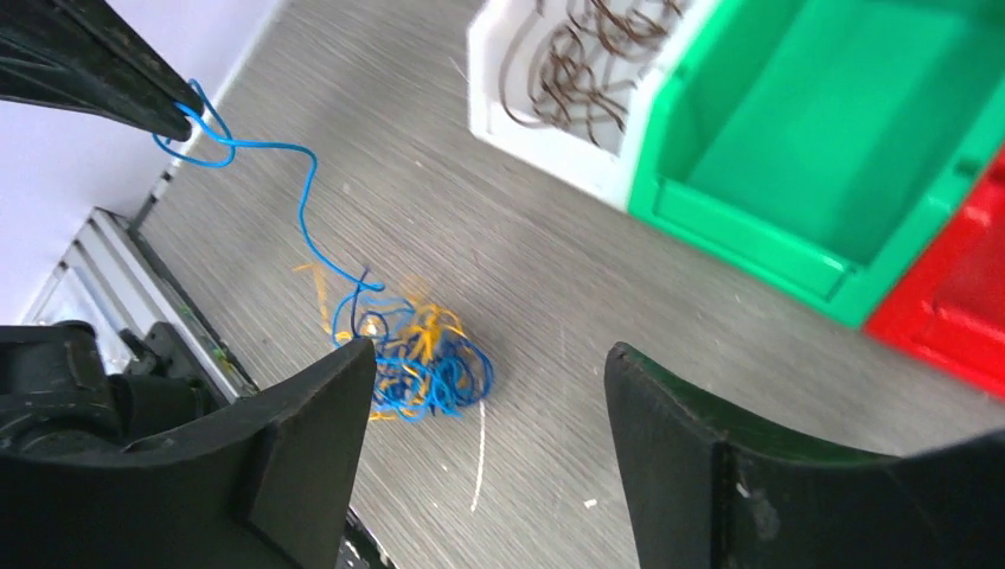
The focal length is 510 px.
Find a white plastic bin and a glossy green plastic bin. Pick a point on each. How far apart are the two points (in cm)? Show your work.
White plastic bin: pixel (591, 166), depth ~ 28.3 cm
Glossy green plastic bin: pixel (825, 133), depth ~ 27.0 cm
Gap in the image plane ~ 12.3 cm
Depth gap = 28.3 - 27.0 = 1.3 cm
Total distance = sqrt(gap in the image plane**2 + depth gap**2) = sqrt(12.3**2 + 1.3**2) = 12.4 cm
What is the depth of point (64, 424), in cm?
30.4
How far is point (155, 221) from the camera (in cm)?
52.2
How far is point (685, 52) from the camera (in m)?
0.232
